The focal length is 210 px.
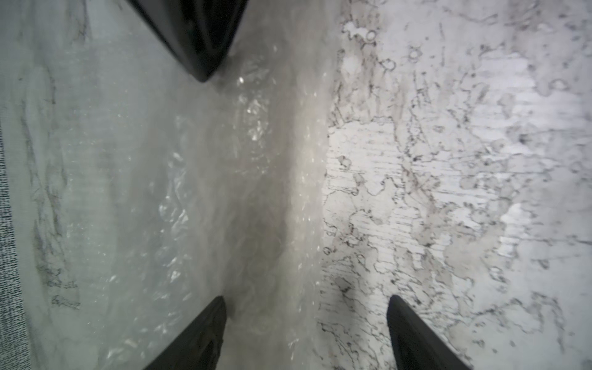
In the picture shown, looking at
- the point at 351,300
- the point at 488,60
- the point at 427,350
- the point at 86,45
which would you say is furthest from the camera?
the point at 86,45

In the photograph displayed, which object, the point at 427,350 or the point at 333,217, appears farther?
the point at 333,217

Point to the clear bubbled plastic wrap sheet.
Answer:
[249, 144]

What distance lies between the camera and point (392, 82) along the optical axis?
116mm

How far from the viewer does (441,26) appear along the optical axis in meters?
0.107

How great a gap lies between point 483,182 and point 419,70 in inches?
2.55

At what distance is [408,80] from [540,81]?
0.187ft

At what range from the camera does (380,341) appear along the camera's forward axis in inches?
5.21

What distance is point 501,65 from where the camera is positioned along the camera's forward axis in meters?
0.101

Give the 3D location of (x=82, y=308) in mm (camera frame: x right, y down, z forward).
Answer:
(-241, 124, 227)

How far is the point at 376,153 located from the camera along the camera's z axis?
0.122m

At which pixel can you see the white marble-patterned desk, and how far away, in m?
(448, 160), 0.112 m

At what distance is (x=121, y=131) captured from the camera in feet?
0.598

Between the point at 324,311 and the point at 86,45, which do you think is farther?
the point at 86,45

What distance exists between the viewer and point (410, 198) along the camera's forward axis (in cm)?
11.9

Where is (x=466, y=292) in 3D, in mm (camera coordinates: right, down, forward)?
(92, 54, 115)

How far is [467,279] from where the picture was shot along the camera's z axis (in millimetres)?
114

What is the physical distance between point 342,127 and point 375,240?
0.068 m

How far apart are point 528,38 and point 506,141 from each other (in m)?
0.045
